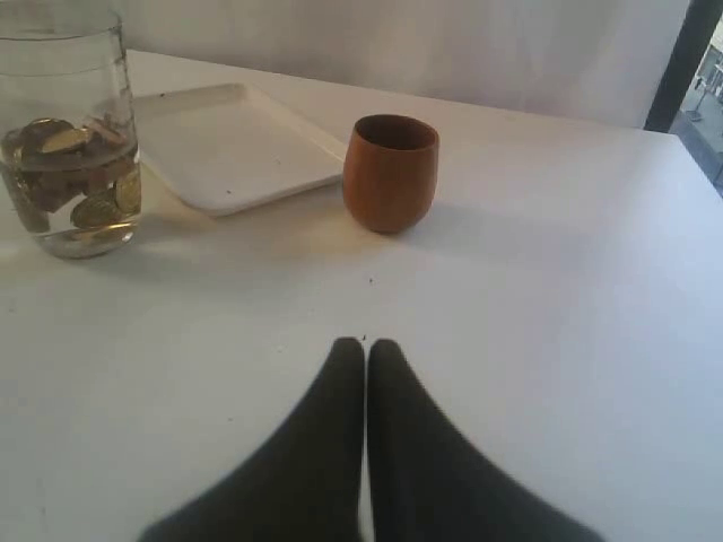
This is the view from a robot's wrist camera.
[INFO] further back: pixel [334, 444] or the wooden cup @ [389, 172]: wooden cup @ [389, 172]
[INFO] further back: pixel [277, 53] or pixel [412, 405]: pixel [277, 53]
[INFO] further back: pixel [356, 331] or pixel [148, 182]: pixel [148, 182]
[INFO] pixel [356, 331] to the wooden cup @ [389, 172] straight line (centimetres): 12
